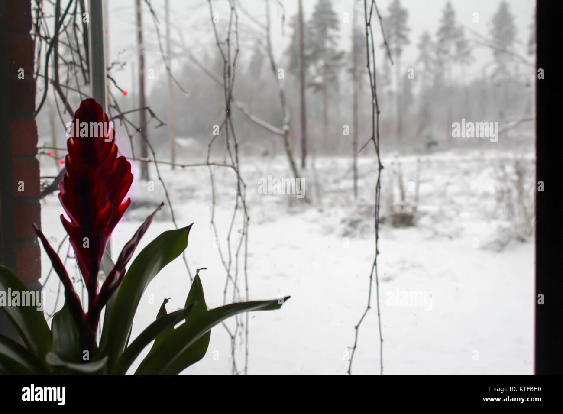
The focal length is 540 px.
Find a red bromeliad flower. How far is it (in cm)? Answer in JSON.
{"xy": [92, 210], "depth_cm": 61.7}
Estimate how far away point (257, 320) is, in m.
1.027
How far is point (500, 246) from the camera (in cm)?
113.2
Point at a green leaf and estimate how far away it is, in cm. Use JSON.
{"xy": [192, 333], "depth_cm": 64.6}
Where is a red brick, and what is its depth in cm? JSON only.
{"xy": [21, 56], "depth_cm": 84.5}
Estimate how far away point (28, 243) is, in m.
0.855
